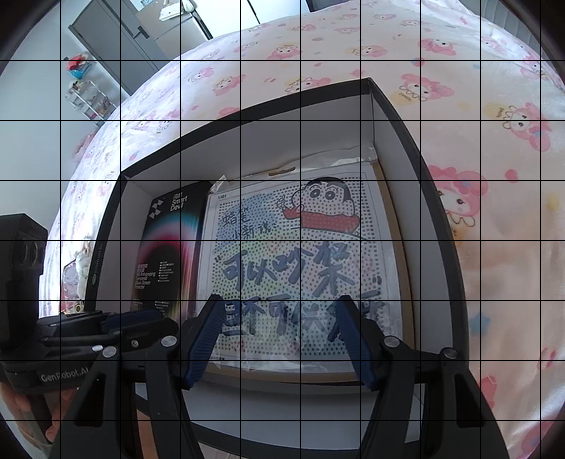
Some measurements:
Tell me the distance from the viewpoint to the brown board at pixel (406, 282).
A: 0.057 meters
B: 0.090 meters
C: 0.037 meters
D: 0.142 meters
D
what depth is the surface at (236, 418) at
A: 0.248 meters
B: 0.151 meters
B
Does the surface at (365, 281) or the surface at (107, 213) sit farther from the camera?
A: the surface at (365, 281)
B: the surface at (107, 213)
B
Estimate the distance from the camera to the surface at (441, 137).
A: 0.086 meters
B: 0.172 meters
B
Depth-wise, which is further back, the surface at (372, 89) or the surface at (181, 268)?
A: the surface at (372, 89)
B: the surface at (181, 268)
B
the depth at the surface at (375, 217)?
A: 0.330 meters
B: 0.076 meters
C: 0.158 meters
C
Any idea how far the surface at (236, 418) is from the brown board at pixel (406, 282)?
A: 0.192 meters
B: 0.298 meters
A
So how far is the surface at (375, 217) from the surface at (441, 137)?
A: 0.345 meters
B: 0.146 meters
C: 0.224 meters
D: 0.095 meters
B
